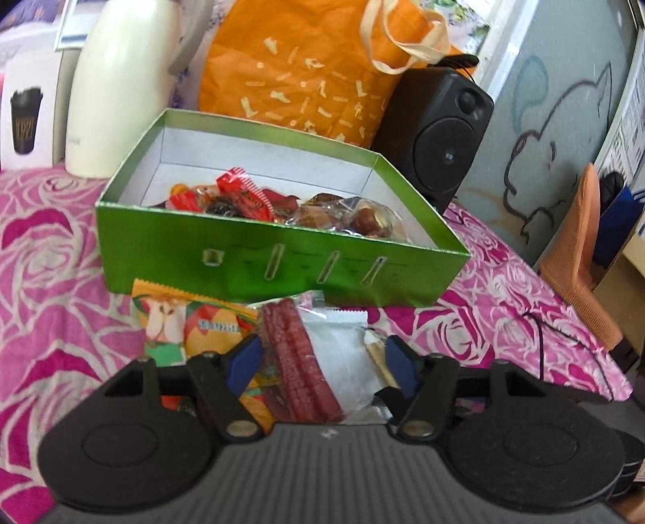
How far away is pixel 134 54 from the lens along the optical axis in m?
0.196

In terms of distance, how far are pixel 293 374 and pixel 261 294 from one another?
0.081 metres

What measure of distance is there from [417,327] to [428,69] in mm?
356

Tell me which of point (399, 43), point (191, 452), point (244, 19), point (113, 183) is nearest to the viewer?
point (191, 452)

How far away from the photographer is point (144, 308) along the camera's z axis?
15.2 centimetres

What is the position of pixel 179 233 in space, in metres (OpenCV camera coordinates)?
(-0.084, -0.019, 0.149)

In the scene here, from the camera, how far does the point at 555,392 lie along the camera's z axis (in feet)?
0.200

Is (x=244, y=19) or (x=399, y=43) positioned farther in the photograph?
(x=399, y=43)

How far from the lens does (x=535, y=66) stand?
1.583ft

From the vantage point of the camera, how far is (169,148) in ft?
0.959

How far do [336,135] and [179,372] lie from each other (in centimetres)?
39.9

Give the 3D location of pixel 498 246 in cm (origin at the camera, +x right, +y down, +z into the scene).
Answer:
(33.8, -4.4, 54.3)

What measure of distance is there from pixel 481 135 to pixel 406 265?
1.027ft

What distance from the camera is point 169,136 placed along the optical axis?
283 millimetres

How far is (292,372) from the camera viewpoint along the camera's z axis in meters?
0.135

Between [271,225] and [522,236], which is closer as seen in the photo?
[271,225]

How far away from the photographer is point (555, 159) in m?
0.750

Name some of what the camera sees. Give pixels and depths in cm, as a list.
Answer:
- green box (282, 257): 18.3 cm
